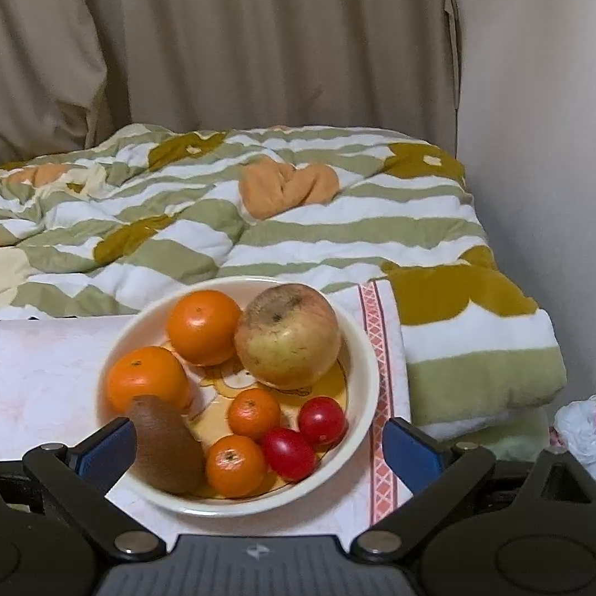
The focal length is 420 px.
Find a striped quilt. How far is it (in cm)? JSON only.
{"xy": [98, 232], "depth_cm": 82.3}
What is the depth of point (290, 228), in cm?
78.0
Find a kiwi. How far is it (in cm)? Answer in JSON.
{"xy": [168, 462], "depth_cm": 21.6}
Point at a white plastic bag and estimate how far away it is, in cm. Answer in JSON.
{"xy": [594, 427], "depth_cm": 46.2}
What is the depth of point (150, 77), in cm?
116.5
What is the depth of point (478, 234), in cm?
66.5
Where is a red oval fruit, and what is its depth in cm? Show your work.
Location: (289, 452)
Opposite edges: (272, 469), (303, 438)
Size in pixels = √((303 − 272)² + (469 − 438)²) = 44 px
Real size ≈ 2.5 cm
Distance from the camera = focal length × real size / size in pixels = 420 × 2.5 / 44 = 23.9 cm
